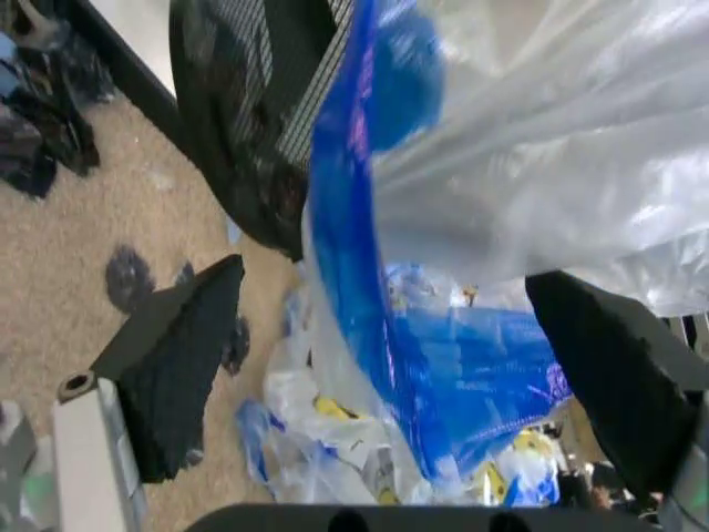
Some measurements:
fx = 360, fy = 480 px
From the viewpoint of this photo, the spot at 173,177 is 20.9 inches away.
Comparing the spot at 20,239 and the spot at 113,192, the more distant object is the spot at 113,192.
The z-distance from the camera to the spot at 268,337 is 26.2 inches.
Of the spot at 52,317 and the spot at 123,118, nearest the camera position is the spot at 52,317.
